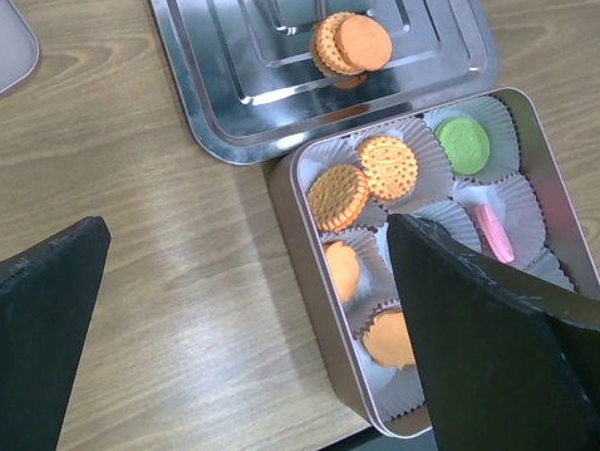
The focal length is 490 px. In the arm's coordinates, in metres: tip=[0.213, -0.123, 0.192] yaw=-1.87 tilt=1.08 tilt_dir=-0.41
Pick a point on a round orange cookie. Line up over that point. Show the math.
Round orange cookie: pixel (388, 158)
Spot straight below the gripper: (189, 248)
Offset right in the image ≈ 0.142 m
Offset up in the image ≈ 0.065 m
Image right, in the arm's axes = (cos(yaw), sin(yaw)) = (cos(-1.87), sin(-1.87)) = (-0.295, -0.956)
Image up, in the arm's axes = (-sin(yaw), cos(yaw)) = (0.956, -0.295)
Move = offset right × image right + offset up × image up = 0.142 × (-0.295, -0.956) + 0.065 × (0.956, -0.295) = (0.020, -0.155) m
Target = tip + move = (0.213, -0.123) + (0.020, -0.155) = (0.233, -0.278) m
Length of the move = √(0.020² + (-0.155)²) = 0.156 m
Lined up before the move (within 0.02 m)? 0.156 ≥ 0.02, so no
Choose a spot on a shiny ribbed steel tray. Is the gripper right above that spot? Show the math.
Shiny ribbed steel tray: pixel (237, 3)
Spot straight below the gripper: (189, 248)
Offset right in the image ≈ 0.031 m
Offset up in the image ≈ 0.180 m
Image right, in the arm's axes = (cos(yaw), sin(yaw)) = (cos(-1.87), sin(-1.87)) = (-0.295, -0.956)
Image up, in the arm's axes = (-sin(yaw), cos(yaw)) = (0.956, -0.295)
Move = offset right × image right + offset up × image up = 0.031 × (-0.295, -0.956) + 0.180 × (0.956, -0.295) = (0.163, -0.083) m
Target = tip + move = (0.213, -0.123) + (0.163, -0.083) = (0.376, -0.206) m
Length of the move = √(0.163² + (-0.083)²) = 0.183 m
Lined up (within 0.02 m)? 0.183 ≥ 0.02, so no
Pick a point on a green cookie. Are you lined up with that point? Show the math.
Green cookie: pixel (463, 137)
Spot straight below the gripper: (189, 248)
Offset right in the image ≈ 0.208 m
Offset up in the image ≈ 0.084 m
Image right, in the arm's axes = (cos(yaw), sin(yaw)) = (cos(-1.87), sin(-1.87)) = (-0.295, -0.956)
Image up, in the arm's axes = (-sin(yaw), cos(yaw)) = (0.956, -0.295)
Move = offset right × image right + offset up × image up = 0.208 × (-0.295, -0.956) + 0.084 × (0.956, -0.295) = (0.019, -0.224) m
Target = tip + move = (0.213, -0.123) + (0.019, -0.224) = (0.232, -0.347) m
Length of the move = √(0.019² + (-0.224)²) = 0.225 m
Lined up (within 0.02 m)? 0.225 ≥ 0.02, so no
